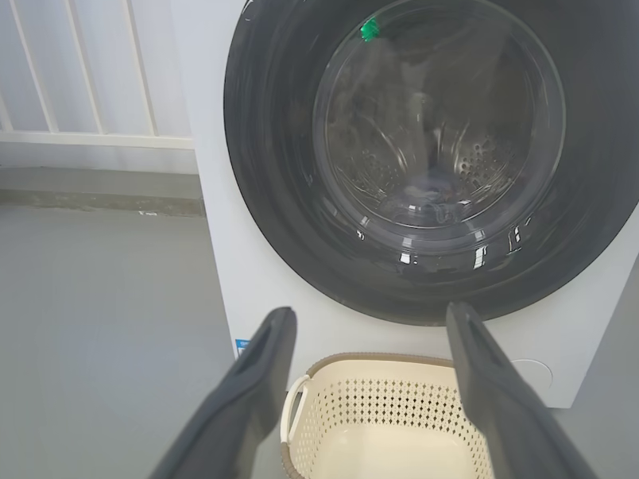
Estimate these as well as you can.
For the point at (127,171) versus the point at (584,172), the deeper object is the point at (127,171).
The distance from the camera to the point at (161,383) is 27 inches.
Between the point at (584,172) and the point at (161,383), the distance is 28 inches.
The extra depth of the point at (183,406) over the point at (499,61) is 10 inches.
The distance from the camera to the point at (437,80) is 17 inches.
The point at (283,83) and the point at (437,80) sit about 7 inches from each other.
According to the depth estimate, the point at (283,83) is 16 inches from the camera.
